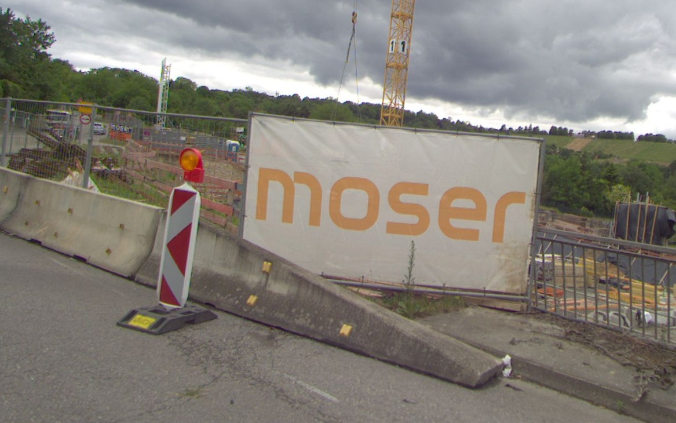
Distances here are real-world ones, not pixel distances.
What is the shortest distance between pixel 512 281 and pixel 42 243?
6262 mm

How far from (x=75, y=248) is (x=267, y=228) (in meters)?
2.73

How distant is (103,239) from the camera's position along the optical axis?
7.74m

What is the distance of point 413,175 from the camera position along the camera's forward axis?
651 centimetres

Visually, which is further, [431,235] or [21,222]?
[21,222]

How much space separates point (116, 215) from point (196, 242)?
8.90 ft

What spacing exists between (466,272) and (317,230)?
5.86ft

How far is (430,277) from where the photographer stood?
661cm

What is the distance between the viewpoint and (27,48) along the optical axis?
68.9 metres

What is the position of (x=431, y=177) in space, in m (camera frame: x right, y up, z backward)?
(1.08, 0.37, -6.47)

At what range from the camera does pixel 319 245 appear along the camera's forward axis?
6.76m

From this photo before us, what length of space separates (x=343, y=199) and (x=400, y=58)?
2133 inches

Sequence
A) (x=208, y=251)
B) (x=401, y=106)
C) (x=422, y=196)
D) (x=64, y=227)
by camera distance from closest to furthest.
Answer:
(x=208, y=251) → (x=422, y=196) → (x=64, y=227) → (x=401, y=106)

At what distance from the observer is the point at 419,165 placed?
6.49 m

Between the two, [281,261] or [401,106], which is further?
[401,106]

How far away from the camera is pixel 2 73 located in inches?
2577

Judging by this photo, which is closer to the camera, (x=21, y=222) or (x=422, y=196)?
(x=422, y=196)

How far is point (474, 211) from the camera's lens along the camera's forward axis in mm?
6443

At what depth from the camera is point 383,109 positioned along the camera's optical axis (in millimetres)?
57994

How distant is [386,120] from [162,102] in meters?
22.0

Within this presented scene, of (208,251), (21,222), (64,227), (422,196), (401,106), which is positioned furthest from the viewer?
(401,106)

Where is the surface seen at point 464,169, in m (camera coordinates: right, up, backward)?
(1.46, 0.46, -6.42)

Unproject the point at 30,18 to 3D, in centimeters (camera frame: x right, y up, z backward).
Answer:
(-4139, 2549, -8324)
